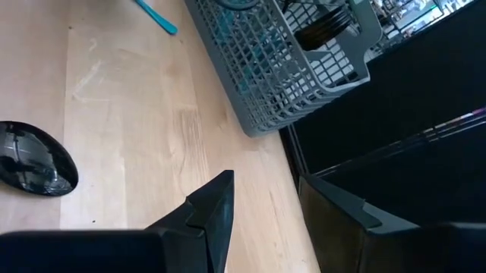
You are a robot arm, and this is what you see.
### Does the right half of the photo contain more or less of the light-blue handle than the left half?
less

### Relative to the light-blue handle, is a rightward gripper move in the camera view a move toward or away from it?
away from

